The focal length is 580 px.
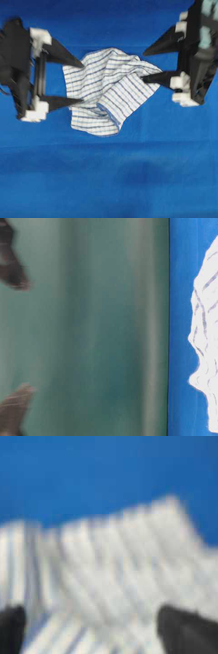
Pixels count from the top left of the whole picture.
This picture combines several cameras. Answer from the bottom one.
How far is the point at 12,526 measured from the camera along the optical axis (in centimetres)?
46.6

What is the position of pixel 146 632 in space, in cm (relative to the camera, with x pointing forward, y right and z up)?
(41.9, 2.8, -6.4)

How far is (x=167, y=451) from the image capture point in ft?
1.68

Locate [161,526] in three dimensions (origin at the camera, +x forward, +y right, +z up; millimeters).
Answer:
(469, 42, 14)

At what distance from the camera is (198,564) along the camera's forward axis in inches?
17.95

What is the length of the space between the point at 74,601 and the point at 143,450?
15.7cm

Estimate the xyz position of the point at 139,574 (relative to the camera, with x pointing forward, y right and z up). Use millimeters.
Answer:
(450, 24, -23)

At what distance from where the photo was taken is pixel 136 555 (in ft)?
1.50

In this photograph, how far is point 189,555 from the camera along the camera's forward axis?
0.46 m

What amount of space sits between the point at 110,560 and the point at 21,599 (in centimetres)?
7.7

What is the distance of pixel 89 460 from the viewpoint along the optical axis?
50.6 centimetres

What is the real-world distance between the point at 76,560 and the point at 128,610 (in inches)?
2.44

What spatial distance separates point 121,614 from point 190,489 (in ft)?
0.44

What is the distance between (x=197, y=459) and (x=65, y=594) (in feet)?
0.57

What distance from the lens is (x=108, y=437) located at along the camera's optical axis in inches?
20.33

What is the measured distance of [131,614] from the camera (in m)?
0.43

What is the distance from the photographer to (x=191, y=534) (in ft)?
1.56

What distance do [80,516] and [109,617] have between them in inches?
3.85
